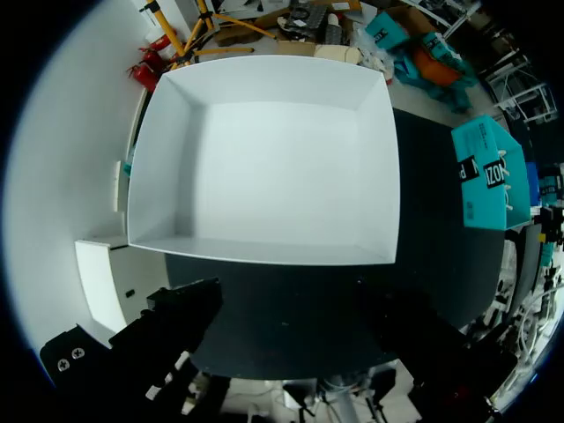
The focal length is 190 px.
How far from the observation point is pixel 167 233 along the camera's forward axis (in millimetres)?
314

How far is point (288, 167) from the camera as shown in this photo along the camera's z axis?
0.34 m

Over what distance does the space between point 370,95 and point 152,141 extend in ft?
1.27

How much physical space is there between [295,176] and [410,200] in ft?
0.85

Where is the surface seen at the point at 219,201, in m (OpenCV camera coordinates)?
(-0.130, -0.029, 0.342)

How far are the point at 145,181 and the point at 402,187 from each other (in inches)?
19.38

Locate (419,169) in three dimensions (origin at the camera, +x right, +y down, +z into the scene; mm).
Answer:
(309, -110, 348)

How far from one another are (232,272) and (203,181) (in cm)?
18.9

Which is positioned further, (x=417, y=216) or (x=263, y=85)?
(x=417, y=216)

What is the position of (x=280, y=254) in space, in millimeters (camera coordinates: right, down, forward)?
(-9, 51, 248)

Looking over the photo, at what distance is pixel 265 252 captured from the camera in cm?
25.8

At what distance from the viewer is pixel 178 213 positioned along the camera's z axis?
1.119 ft

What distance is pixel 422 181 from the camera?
1.144 feet

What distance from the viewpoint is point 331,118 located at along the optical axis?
1.123 ft

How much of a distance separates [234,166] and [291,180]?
11.3 cm

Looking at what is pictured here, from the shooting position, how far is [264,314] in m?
0.35

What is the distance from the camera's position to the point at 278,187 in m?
0.34

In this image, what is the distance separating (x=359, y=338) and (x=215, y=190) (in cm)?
46.3

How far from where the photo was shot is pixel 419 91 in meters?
1.07

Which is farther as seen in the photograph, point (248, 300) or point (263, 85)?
point (248, 300)

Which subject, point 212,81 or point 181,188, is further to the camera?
point 181,188
